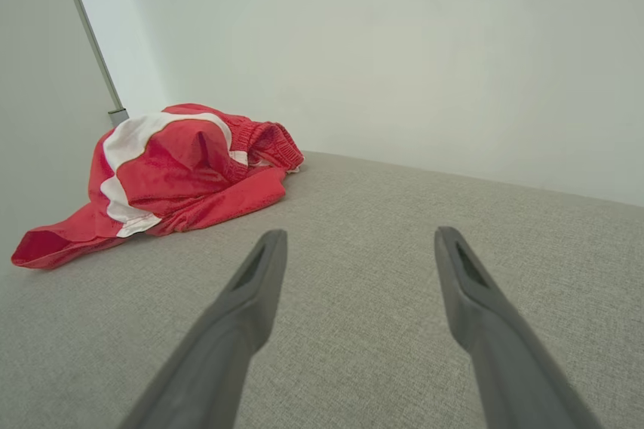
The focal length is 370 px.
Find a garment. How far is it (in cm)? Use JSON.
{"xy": [194, 164], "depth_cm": 36.2}
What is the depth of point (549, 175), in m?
0.54
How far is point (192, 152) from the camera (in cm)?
35.1
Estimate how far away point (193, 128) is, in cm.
34.3
